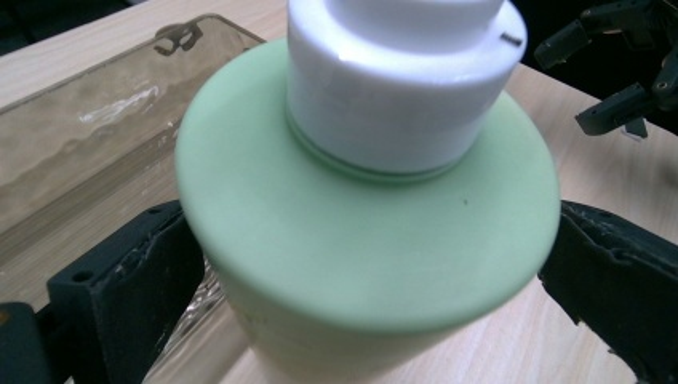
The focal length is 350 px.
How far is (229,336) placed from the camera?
0.214m

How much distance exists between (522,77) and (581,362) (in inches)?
12.67

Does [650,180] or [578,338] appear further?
[650,180]

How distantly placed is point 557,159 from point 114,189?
39.9cm

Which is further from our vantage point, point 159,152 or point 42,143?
point 159,152

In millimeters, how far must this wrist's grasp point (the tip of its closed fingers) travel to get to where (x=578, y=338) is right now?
221

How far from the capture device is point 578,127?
0.376 m

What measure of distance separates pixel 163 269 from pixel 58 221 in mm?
233

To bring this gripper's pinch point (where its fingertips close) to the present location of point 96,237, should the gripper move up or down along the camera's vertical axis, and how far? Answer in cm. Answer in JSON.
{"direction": "down", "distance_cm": 2.6}

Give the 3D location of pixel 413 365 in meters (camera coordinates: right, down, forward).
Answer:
(0.047, 0.109, 0.215)

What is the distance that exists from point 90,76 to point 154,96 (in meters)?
0.052

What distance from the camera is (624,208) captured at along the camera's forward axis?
315 mm

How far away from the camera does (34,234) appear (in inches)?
9.23

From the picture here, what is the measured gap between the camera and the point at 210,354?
0.677 feet

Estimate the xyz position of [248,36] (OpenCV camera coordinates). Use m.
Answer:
(-0.070, -0.122, 0.271)

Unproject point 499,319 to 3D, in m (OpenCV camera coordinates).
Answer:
(0.113, 0.089, 0.238)

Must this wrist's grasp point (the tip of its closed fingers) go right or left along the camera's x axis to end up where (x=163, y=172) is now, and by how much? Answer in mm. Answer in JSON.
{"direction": "left", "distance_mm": 149}

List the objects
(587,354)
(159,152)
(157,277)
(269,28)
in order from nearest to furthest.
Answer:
(157,277) < (587,354) < (159,152) < (269,28)

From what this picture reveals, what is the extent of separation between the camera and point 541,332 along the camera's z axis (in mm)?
237

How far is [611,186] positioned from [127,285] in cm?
40.5

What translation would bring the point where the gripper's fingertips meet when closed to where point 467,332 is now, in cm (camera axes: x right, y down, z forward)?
(7.7, 8.8, 11.8)

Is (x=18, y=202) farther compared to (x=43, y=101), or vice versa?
(x=18, y=202)

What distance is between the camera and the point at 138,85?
0.844 feet

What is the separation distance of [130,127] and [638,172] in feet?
1.557

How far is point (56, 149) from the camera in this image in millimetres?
234

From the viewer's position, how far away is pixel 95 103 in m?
0.238

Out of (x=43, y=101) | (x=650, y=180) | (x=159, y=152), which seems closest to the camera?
(x=43, y=101)
